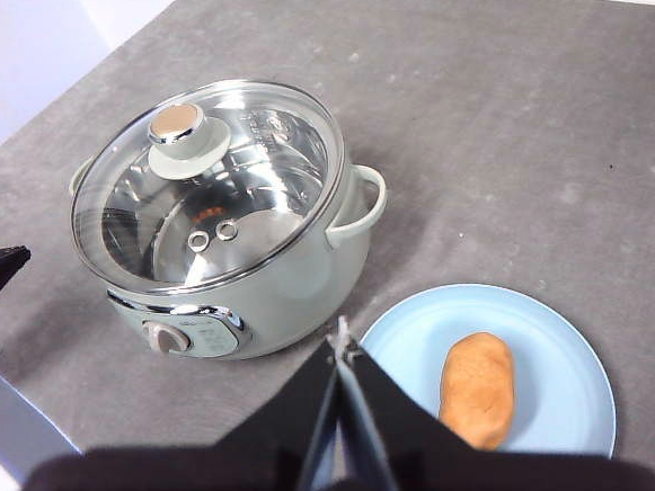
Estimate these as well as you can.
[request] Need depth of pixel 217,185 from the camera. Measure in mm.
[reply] About 539 millimetres from the camera.
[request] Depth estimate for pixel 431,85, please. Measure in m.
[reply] Depth: 0.645 metres.
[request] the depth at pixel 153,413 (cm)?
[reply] Somewhere near 46.7 centimetres.
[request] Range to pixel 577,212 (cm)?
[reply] Close to 48.6 centimetres.
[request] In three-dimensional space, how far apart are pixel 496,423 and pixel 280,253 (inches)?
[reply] It's about 7.5 inches.
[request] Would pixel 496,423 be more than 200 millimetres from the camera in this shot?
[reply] yes
